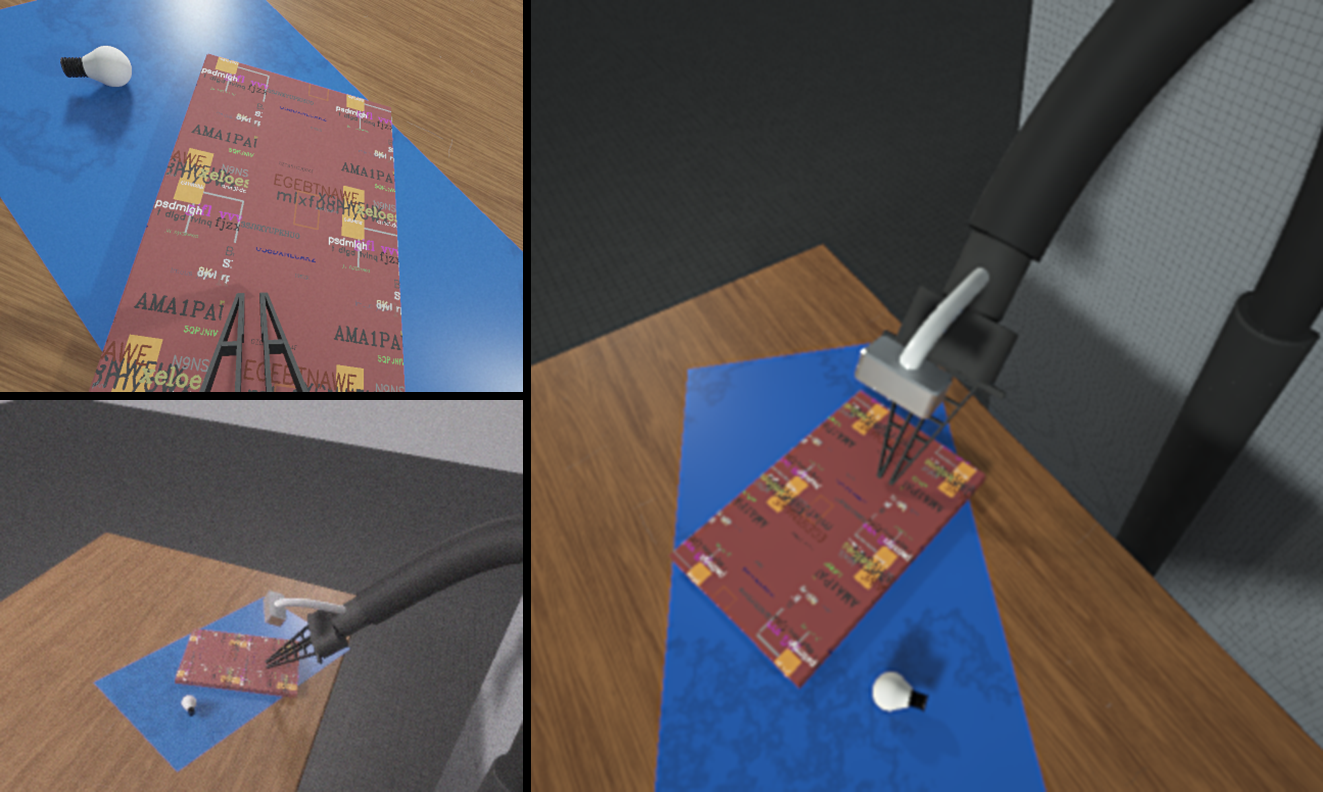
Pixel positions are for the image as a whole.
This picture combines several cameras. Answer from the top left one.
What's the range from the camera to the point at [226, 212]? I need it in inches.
5.8 in
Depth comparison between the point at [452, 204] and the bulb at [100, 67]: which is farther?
the point at [452, 204]
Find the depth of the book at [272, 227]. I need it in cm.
14.9 cm
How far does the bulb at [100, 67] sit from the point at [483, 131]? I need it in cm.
32.0 cm
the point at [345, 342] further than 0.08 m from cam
yep
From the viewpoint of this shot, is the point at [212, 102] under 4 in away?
nope
